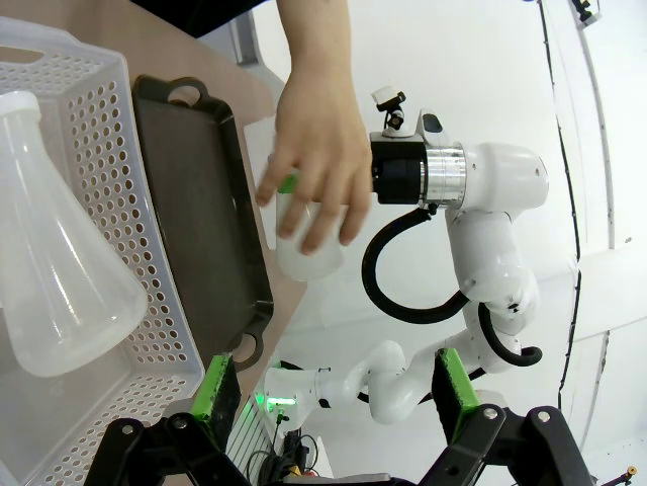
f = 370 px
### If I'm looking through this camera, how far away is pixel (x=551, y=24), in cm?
133.1 centimetres.

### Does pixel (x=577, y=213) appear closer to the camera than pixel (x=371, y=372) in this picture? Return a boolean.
False

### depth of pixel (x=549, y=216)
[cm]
160.0 centimetres.

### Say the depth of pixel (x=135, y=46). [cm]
36.5 centimetres.

